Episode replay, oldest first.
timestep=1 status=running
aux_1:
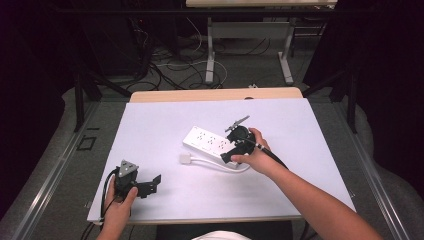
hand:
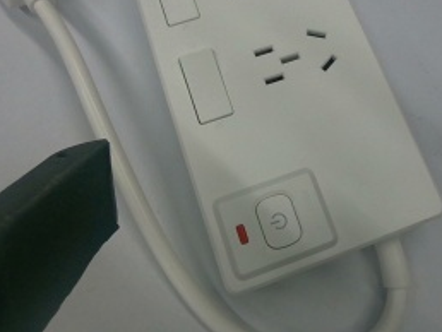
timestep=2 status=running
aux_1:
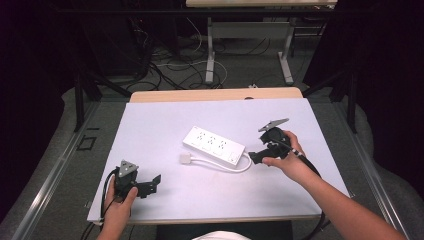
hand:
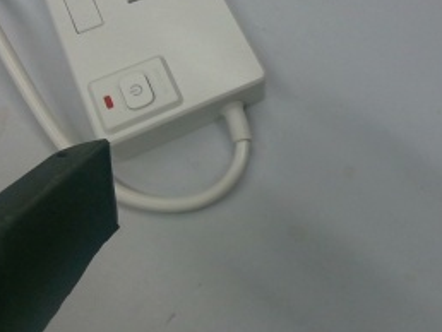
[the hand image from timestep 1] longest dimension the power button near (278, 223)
It's about 1.9 cm long.
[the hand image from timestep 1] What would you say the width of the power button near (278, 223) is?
Best guess: 1.3 cm.
